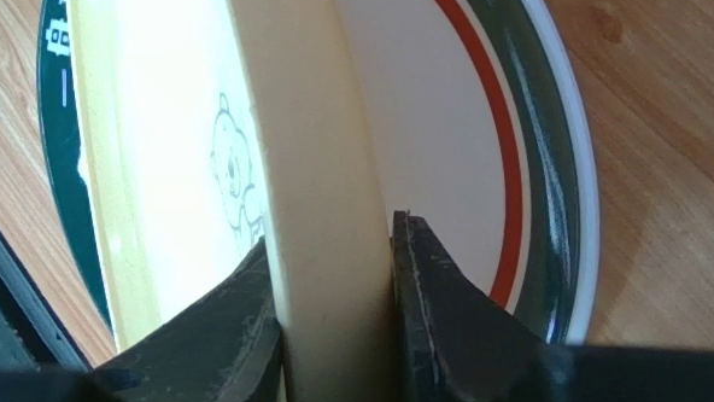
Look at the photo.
How far is the cream-yellow plate at (x=183, y=75) located from the dark-rimmed plate at (x=455, y=93)?

About 0.091 metres

How far is the spot at pixel (x=416, y=159) located from the spot at pixel (x=614, y=337)?

About 0.064 metres

How far is the spot at pixel (x=294, y=272) located from the spot at pixel (x=421, y=192)?

About 0.099 metres

How far is the spot at pixel (x=680, y=38) located from the spot at pixel (x=210, y=213)?

About 0.146 metres

Need to know the nearer one: the spot at pixel (x=421, y=192) or the cream-yellow plate at (x=183, y=75).

The spot at pixel (x=421, y=192)

